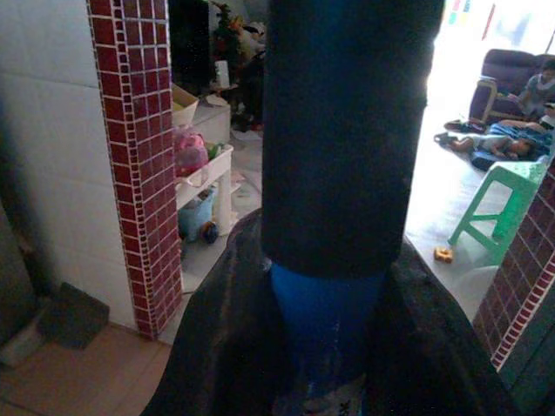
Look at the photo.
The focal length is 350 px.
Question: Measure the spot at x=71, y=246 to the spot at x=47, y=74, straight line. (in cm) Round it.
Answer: about 47 cm

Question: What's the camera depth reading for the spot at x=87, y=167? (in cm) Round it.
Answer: about 86 cm

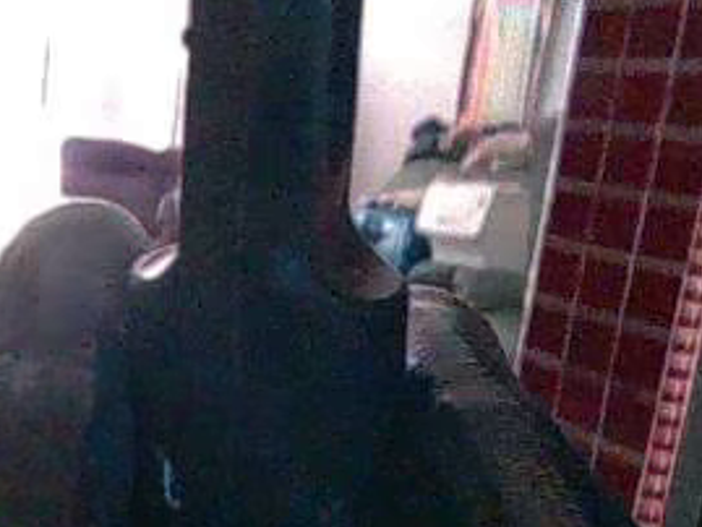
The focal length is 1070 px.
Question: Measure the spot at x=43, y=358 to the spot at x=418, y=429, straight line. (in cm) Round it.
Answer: about 3 cm

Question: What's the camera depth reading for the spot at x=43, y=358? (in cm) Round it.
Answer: about 7 cm

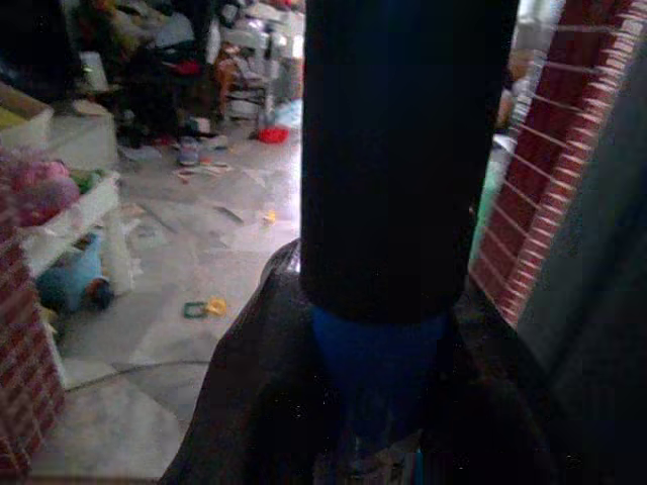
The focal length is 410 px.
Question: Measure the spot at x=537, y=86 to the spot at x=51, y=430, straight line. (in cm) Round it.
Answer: about 118 cm

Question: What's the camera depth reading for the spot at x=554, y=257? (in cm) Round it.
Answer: about 64 cm

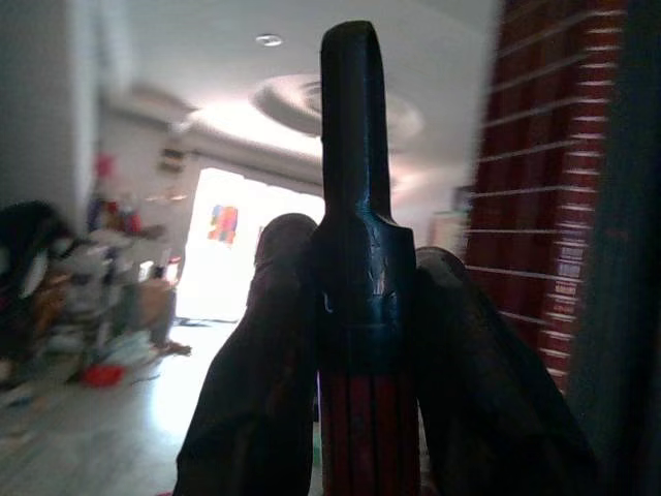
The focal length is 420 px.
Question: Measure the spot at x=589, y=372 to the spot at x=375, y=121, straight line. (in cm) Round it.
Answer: about 47 cm

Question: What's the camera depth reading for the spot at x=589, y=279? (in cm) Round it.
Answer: about 46 cm

